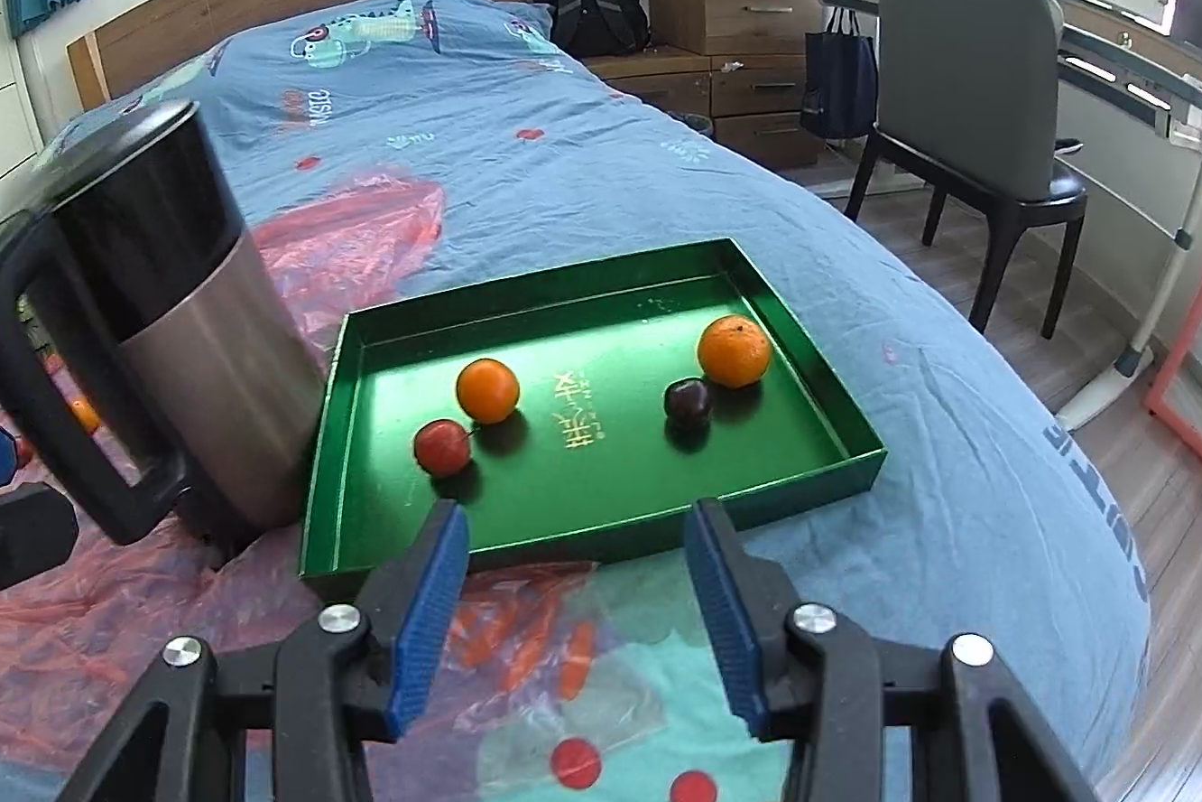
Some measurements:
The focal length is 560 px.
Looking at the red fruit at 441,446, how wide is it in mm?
32 millimeters

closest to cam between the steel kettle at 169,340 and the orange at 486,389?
the steel kettle

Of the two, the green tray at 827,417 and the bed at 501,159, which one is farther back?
the bed

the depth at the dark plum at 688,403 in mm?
304 millimeters

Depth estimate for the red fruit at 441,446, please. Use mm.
293 millimeters

